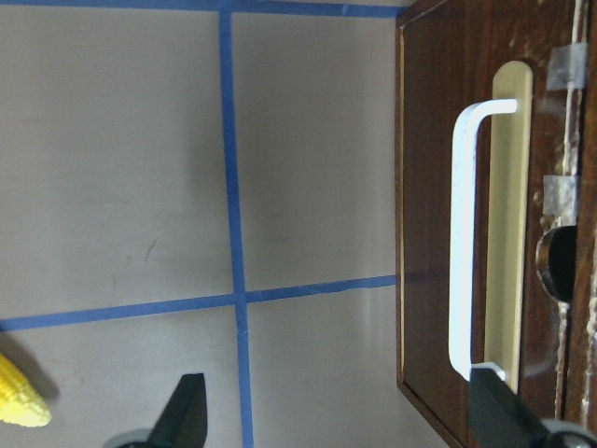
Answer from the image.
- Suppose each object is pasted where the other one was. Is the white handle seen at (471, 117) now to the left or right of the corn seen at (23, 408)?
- left
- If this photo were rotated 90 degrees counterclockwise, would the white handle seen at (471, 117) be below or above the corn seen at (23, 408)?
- above
